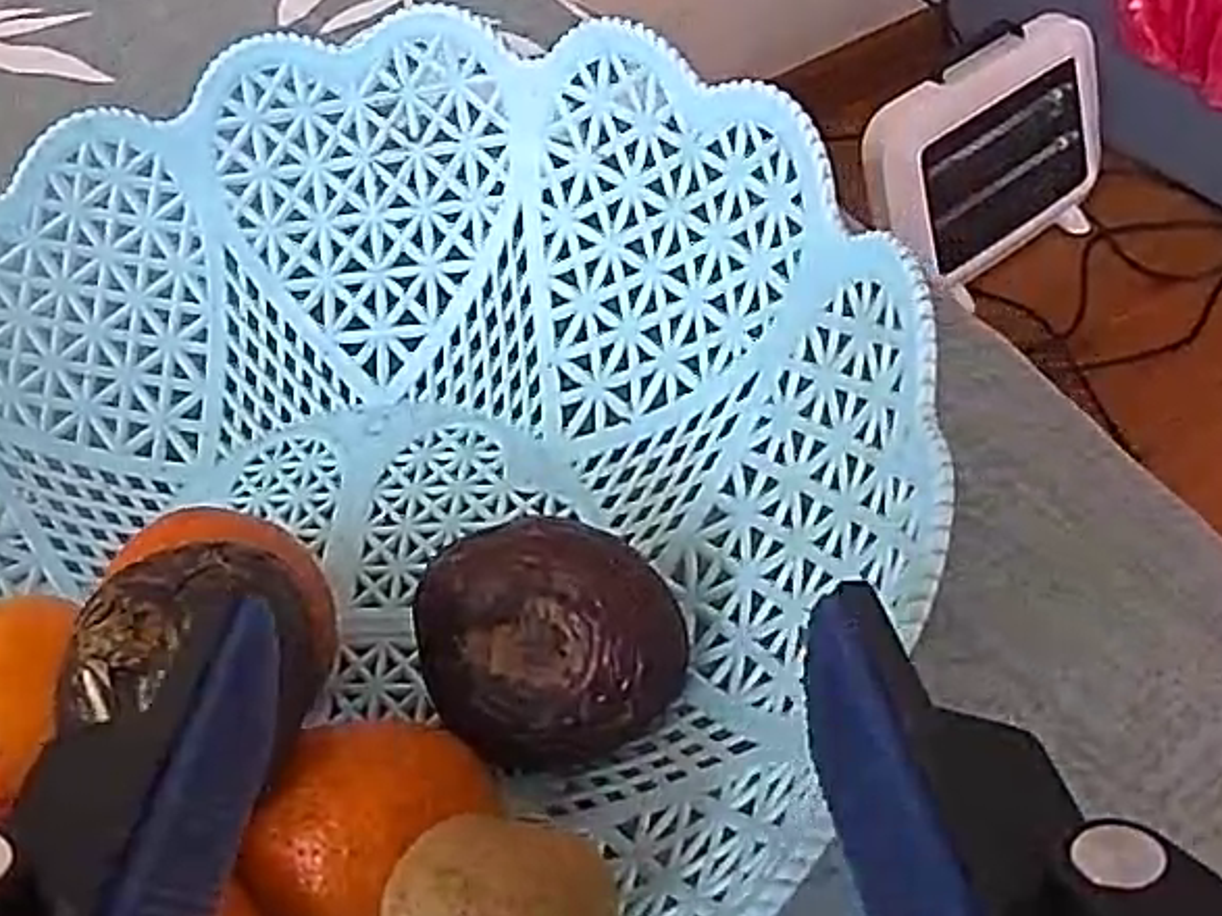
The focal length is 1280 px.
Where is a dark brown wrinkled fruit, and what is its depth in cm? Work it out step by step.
Position in the image: (548, 635)
Edge pixels: (426, 683), (675, 600)
Size in pixels = sqrt((675 - 426)**2 + (683 - 600)**2) = 262 px
Physical size ~ 3.9 cm
Distance from the camera = focal length * physical size / size in pixels = 1280 * 3.9 / 262 = 19.1 cm
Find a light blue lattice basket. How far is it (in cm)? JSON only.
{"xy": [411, 288], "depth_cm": 26.0}
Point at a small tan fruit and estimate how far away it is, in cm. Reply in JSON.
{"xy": [492, 908], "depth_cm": 13.6}
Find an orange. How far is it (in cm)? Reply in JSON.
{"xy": [352, 796], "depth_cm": 15.9}
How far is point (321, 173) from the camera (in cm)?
26.4
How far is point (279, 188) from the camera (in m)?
0.27
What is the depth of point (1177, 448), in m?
1.09
